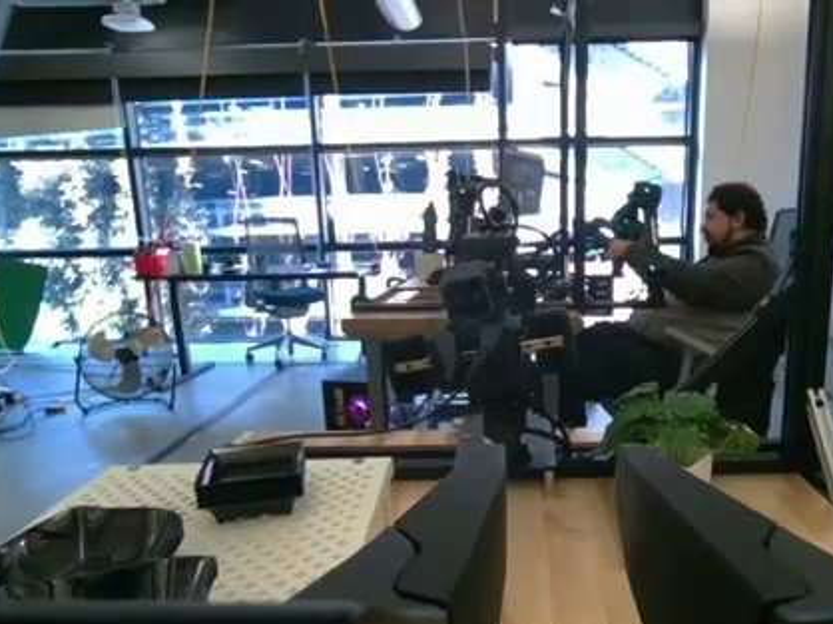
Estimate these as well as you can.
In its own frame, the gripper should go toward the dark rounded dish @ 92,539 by 23 centimeters left and 15 centimeters down.
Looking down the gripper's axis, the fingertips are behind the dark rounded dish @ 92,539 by 19 centimeters.
